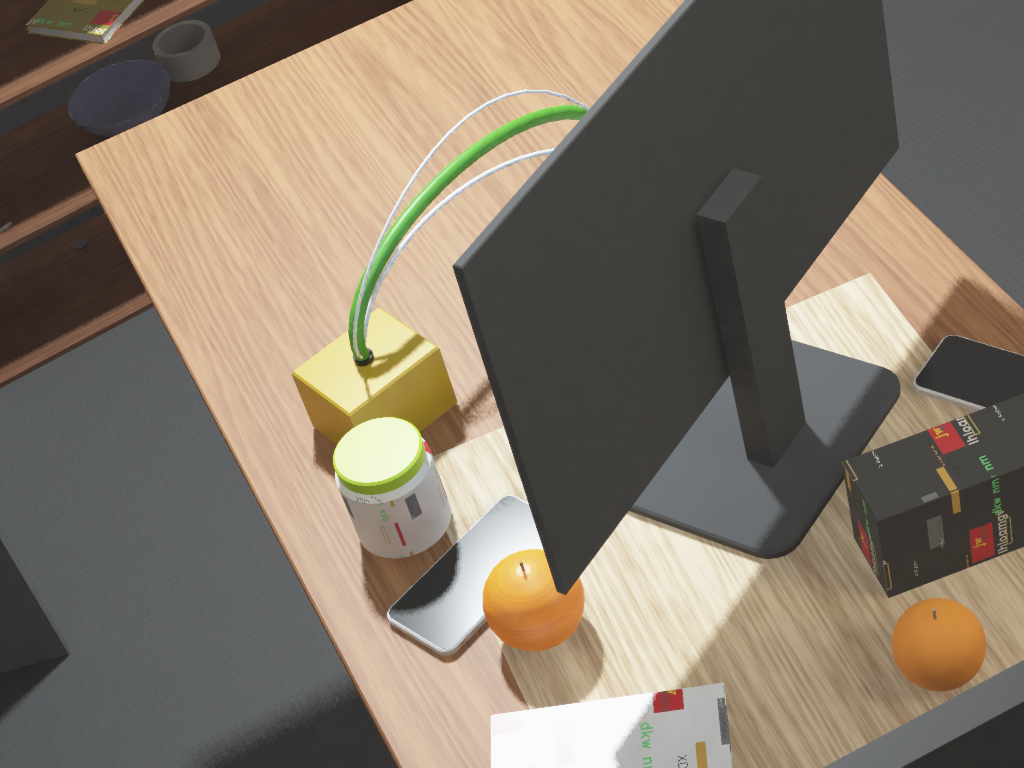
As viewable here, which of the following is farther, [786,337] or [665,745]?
[786,337]

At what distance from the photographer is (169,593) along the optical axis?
113.42 inches

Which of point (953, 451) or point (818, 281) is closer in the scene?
point (953, 451)

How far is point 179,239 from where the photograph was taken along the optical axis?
2.147 meters

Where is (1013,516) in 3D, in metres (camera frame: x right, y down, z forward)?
(0.380, 0.100, 1.619)

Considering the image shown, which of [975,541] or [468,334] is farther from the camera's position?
[468,334]

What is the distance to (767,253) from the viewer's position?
163.0cm

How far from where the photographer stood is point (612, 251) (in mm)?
1492

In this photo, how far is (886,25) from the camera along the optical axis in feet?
11.170

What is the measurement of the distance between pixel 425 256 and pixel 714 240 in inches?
20.41

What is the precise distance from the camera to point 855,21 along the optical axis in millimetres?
1705

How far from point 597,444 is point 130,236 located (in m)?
0.788

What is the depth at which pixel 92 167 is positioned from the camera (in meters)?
2.266

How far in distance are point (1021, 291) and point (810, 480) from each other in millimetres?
1300

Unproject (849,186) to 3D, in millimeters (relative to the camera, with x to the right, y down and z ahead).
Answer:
(281, -165, 1781)

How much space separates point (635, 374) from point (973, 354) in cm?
37.0

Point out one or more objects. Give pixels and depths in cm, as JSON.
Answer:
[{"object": "jar", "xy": [391, 488], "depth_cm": 171.9}]

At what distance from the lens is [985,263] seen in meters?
2.982
